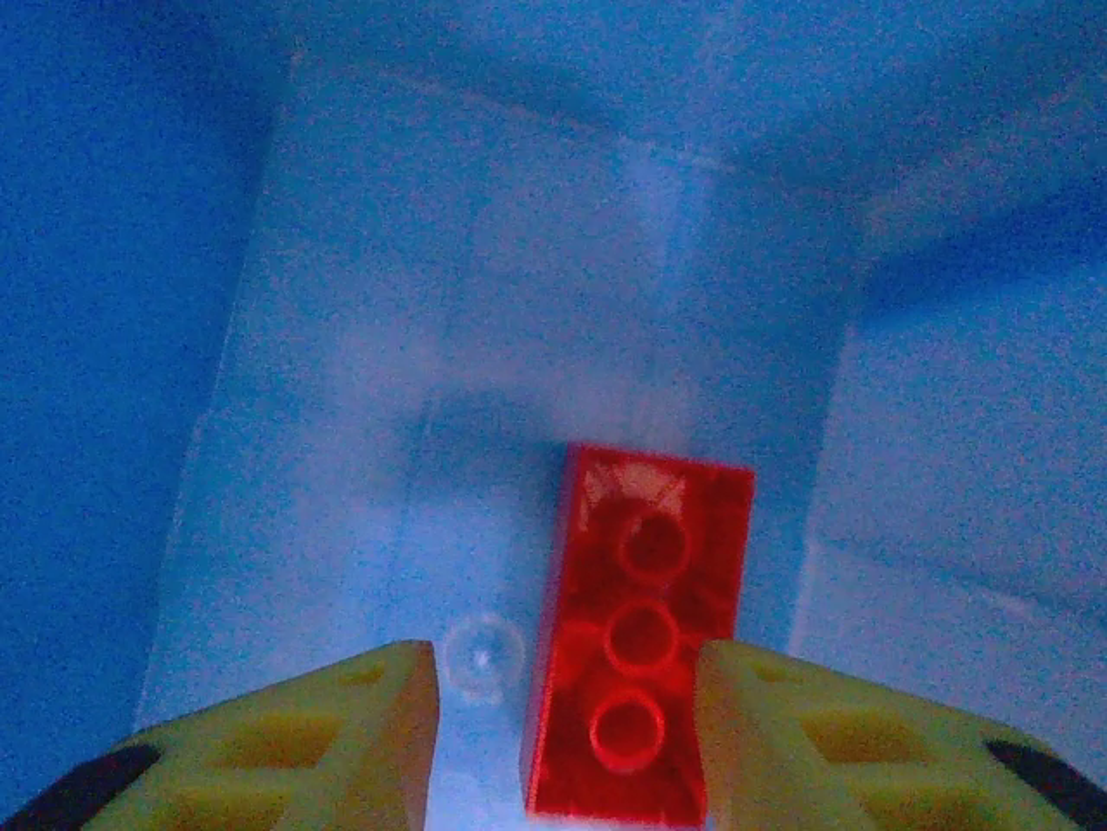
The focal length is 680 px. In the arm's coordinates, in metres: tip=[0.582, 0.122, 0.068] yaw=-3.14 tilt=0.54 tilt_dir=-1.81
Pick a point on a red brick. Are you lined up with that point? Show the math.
Red brick: at (640, 641)
Spot straight below the gripper: (546, 633)
Error right in the picture ≈ 0.017 m
Error up in the picture ≈ -0.002 m
Picture right, in the arm's axes = (cos(yaw), sin(yaw)) = (cos(-3.14), sin(-3.14)) = (-1.000, -0.002)
Picture up, in the arm's axes = (-sin(yaw), cos(yaw)) = (0.002, -1.000)
Move = error right · picture right + error up · picture up = 0.017 · (-1.000, -0.002) + (-0.002) · (0.002, -1.000) = (-0.017, 0.002) m
Target = tip + move = (0.582, 0.122) + (-0.017, 0.002) = (0.565, 0.124) m
Length of the move = √((-0.017)² + 0.002²) = 0.017 m
Lined up (within 0.02 m)? 0.017 < 0.02, so yes
